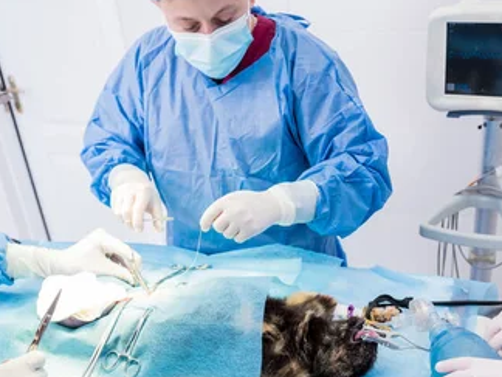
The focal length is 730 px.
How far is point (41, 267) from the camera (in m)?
1.32
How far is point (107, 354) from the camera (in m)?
1.12
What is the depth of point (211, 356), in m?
1.09
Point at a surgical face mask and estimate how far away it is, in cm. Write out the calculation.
Location: (216, 48)
Endpoints: (178, 55), (251, 38)
Span in the image = √((251 − 178)² + (55 − 38)²) = 75 px
Actual span ≈ 13.1 cm
Depth = focal length × actual span / span in the image = 730 × 13.1 / 75 = 127.5 cm
